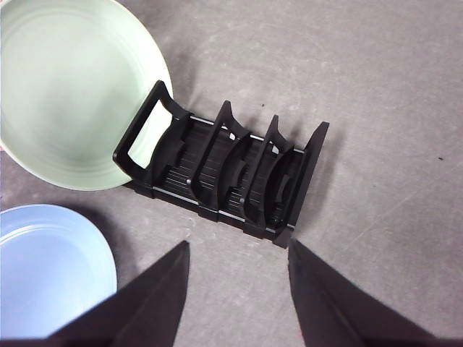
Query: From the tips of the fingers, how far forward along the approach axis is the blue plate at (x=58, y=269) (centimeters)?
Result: About 18.4 cm.
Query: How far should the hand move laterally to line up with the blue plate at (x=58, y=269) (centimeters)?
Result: 19.0 cm left.
